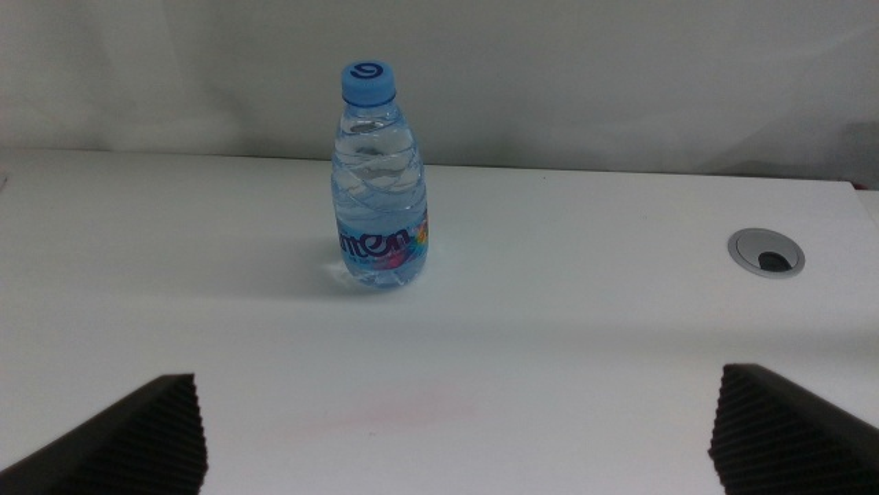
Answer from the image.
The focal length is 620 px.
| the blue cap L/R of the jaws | Left |
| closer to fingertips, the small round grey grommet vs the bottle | The bottle |
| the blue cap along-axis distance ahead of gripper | 275mm |
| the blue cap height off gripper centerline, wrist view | 42mm up |
